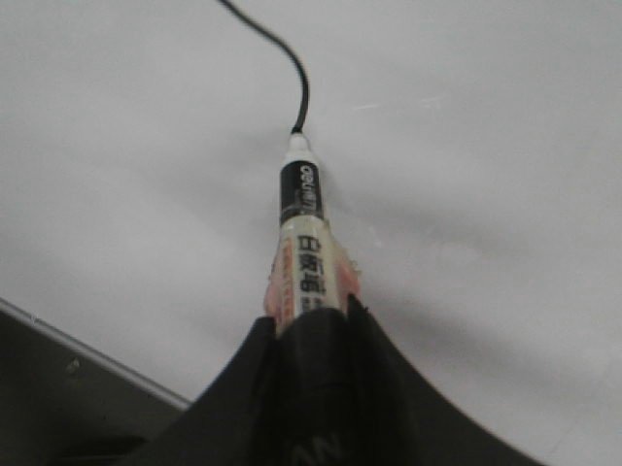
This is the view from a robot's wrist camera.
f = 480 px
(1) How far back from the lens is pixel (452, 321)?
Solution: 8.1 inches.
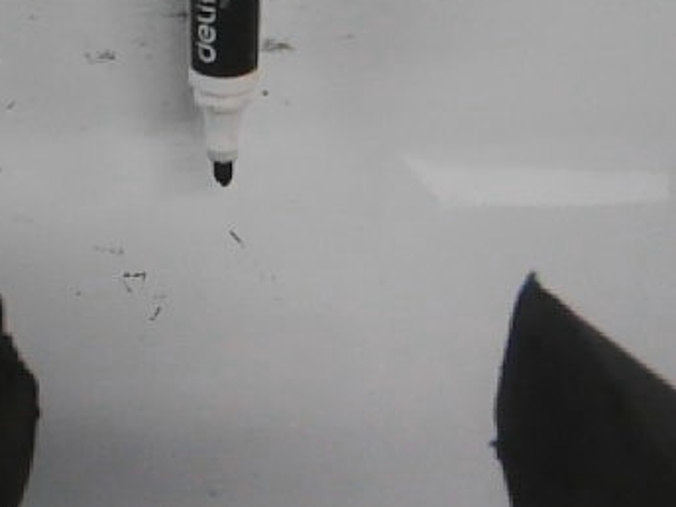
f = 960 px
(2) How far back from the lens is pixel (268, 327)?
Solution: 10.0 inches.
